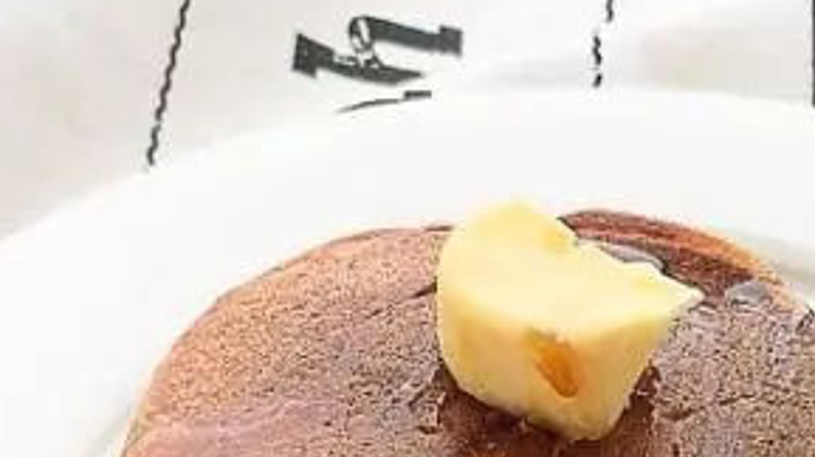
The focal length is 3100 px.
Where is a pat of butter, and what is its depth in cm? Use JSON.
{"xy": [548, 320], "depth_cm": 37.7}
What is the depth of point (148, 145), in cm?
54.6
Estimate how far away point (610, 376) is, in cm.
37.9
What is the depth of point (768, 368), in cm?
40.2
